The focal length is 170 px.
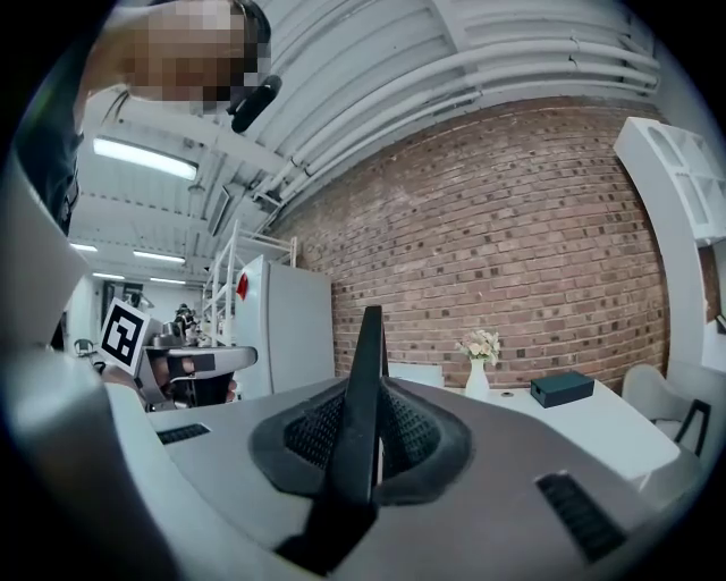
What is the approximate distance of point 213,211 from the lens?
188.3 cm

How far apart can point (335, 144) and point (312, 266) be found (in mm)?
1113

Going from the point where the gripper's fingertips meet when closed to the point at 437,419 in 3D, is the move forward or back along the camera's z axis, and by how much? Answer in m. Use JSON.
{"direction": "back", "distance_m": 0.050}

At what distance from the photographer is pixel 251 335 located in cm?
91.0

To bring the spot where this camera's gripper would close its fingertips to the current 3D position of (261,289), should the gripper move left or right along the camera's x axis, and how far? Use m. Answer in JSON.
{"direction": "left", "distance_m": 0.579}

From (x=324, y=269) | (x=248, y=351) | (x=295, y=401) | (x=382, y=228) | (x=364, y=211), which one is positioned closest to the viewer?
(x=295, y=401)

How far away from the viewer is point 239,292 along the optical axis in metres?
0.99

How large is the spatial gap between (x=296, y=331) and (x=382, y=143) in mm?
1694

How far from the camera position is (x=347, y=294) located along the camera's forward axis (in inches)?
51.99

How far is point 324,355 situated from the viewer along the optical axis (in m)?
1.19

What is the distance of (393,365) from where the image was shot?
1.03m

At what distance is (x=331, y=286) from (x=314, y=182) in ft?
4.31

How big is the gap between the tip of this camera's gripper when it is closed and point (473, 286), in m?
0.92

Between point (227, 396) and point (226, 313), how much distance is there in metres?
1.29

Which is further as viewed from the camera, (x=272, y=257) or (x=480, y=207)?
(x=272, y=257)

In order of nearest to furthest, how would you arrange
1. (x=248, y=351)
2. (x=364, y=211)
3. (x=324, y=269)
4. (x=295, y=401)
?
(x=295, y=401) → (x=248, y=351) → (x=364, y=211) → (x=324, y=269)

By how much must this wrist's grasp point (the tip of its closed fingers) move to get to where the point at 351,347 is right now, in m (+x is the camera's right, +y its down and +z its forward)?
(-0.106, 0.372, 1.143)

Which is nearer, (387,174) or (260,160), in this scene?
(387,174)

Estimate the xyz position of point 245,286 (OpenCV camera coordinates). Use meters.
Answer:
(-0.774, -0.028, 0.978)

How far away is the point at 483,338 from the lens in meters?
0.60

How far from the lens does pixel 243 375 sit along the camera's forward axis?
38.89 inches

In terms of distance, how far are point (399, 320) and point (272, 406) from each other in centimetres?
102.8

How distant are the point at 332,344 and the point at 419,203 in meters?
1.22

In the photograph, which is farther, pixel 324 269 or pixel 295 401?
pixel 324 269

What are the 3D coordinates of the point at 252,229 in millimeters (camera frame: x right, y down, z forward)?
(-1778, -955, 2334)

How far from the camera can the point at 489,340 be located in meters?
0.60

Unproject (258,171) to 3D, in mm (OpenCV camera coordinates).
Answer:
(-1358, -1495, 1707)
